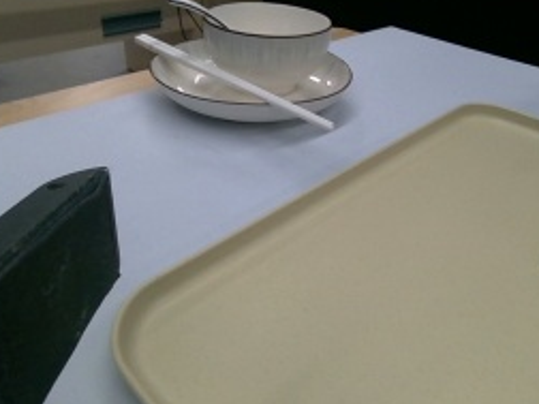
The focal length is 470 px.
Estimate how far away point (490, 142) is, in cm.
37.9
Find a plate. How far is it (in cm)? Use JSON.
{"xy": [212, 105], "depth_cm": 34.7}
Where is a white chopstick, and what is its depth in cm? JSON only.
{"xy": [223, 75], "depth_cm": 37.2}
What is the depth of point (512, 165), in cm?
34.9
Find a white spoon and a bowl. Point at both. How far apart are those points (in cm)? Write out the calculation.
White spoon: pixel (178, 1), depth ≈ 37.6 cm
Bowl: pixel (266, 45), depth ≈ 36.3 cm
Gap in the image plane ≈ 8.2 cm
Depth gap = 37.6 − 36.3 = 1.3 cm
Straight-line distance = √(gap in the image plane² + depth gap²) = √(8.2² + 1.3²) = 8.3 cm
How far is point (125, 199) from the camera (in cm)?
28.7
